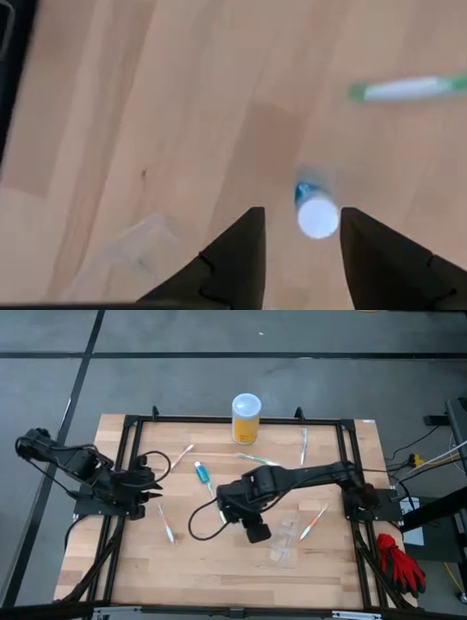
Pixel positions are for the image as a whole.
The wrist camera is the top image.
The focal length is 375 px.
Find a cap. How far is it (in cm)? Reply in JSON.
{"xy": [316, 215], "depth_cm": 20.4}
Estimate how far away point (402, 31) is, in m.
0.269
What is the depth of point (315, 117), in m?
0.284
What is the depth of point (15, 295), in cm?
33.0
